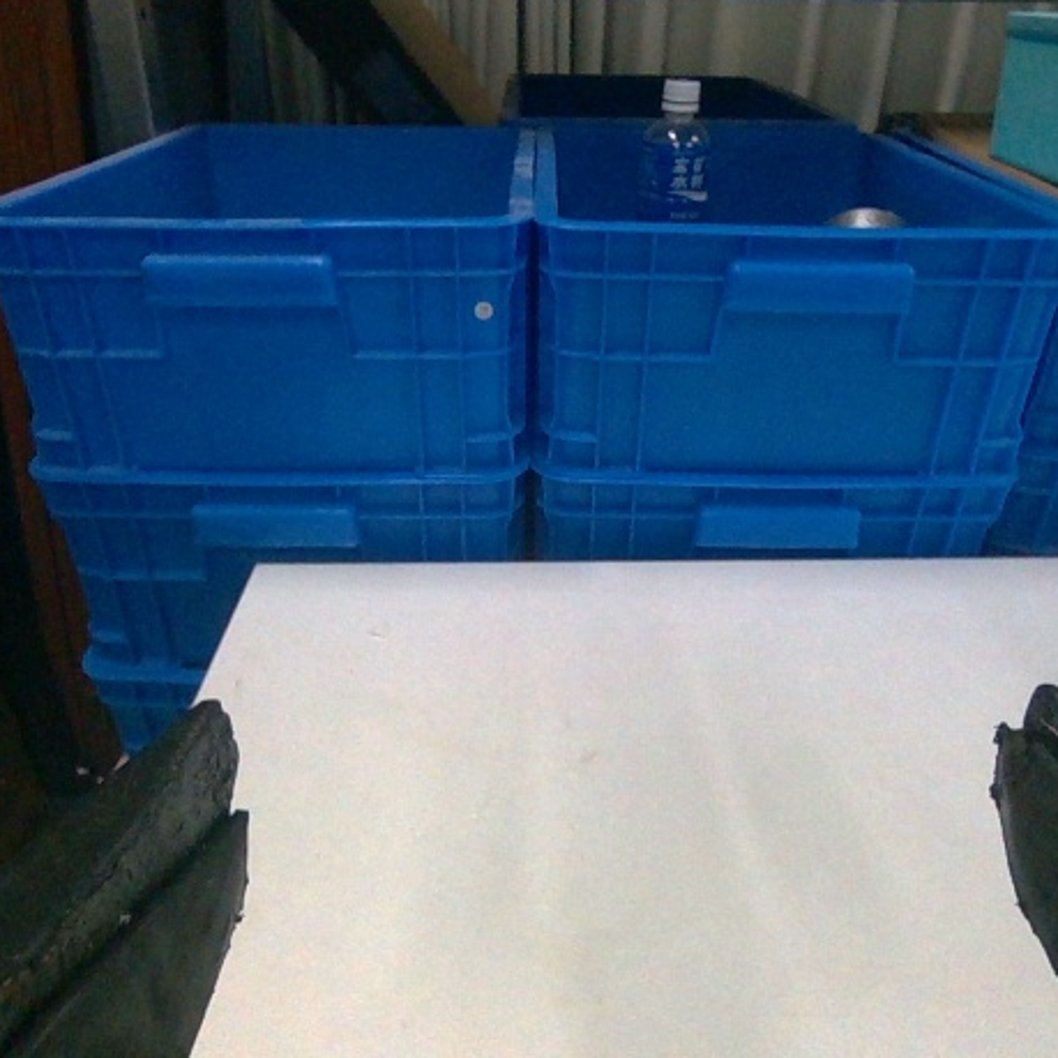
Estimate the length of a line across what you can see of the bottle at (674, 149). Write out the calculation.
True size ≈ 5.5 cm
Edges: (640, 148), (705, 151)
Size in the image = √((705 − 640)² + (151 − 148)²) = 65 px
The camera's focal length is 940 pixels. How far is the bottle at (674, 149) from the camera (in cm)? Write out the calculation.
Depth = focal length × true size / size in the image = 940 × 5.5 / 65 = 79.5 cm
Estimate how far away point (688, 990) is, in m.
0.345
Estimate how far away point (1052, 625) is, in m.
0.541
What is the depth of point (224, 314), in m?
0.519
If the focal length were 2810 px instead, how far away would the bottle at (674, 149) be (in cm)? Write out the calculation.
Depth = focal length × true size / size in the image = 2810 × 5.5 / 65 = 237.8 cm
